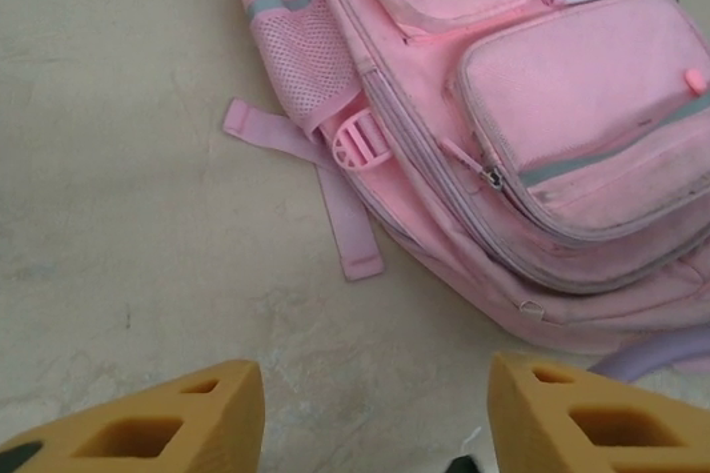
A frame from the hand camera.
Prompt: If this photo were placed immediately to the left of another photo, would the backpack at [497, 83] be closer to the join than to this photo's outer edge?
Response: Yes.

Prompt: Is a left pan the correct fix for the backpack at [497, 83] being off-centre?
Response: No.

